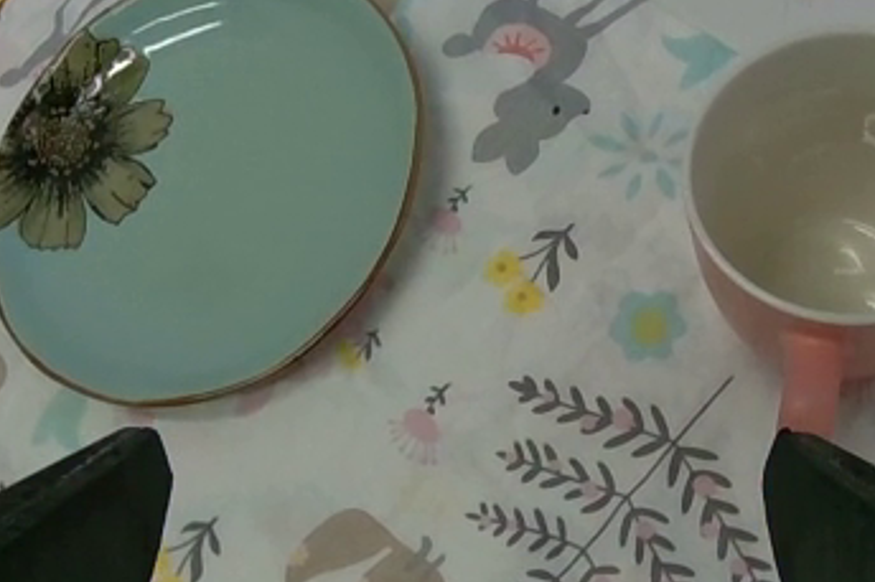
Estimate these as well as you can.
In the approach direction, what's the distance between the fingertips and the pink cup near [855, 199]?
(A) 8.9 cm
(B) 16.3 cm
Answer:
B
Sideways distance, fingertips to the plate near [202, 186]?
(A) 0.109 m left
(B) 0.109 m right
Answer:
A
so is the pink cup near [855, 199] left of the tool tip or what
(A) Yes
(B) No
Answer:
B
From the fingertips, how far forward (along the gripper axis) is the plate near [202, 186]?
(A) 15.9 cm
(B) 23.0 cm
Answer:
B
